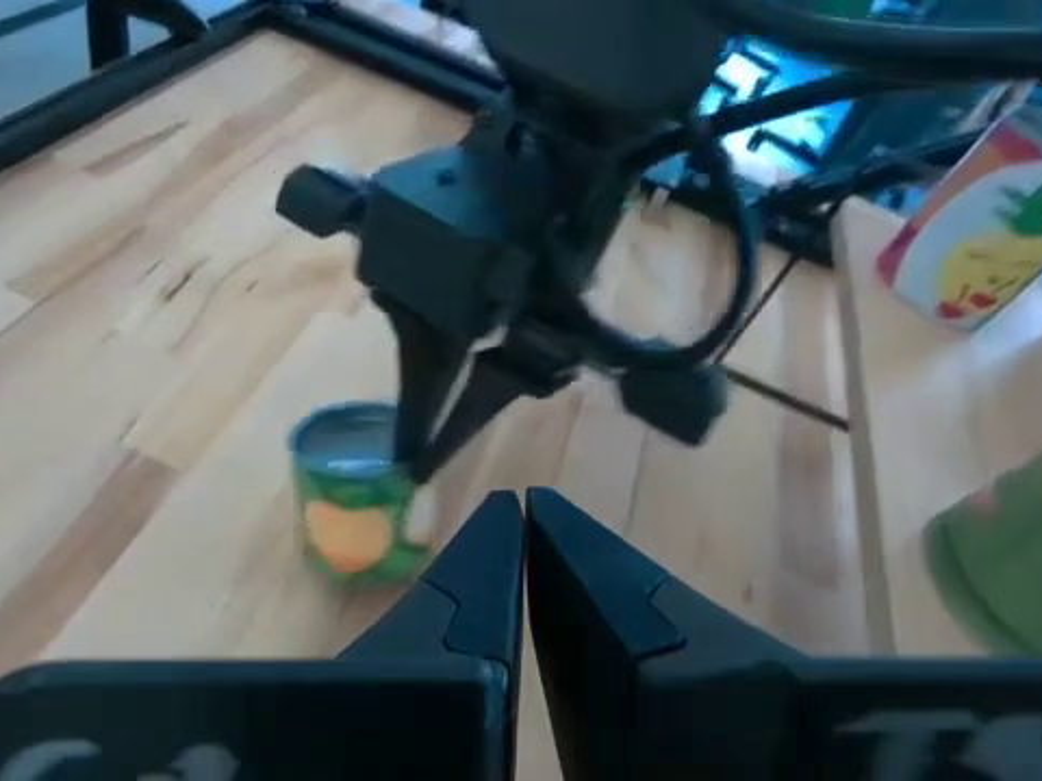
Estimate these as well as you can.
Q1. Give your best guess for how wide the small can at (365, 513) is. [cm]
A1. 5.4

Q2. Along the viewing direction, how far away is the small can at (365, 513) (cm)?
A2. 29.9

